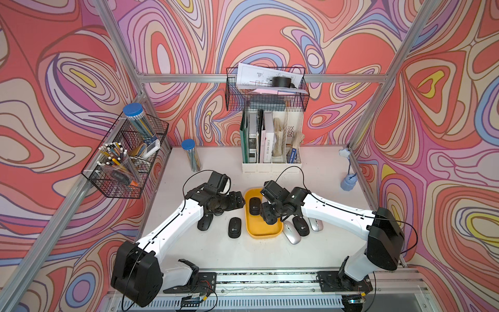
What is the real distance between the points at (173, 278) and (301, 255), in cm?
52.5
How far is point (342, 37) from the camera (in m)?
0.80
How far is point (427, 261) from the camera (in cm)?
72.9
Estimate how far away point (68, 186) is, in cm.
59.4
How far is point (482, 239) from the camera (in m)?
0.55
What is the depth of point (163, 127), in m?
0.88
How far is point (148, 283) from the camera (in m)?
0.40
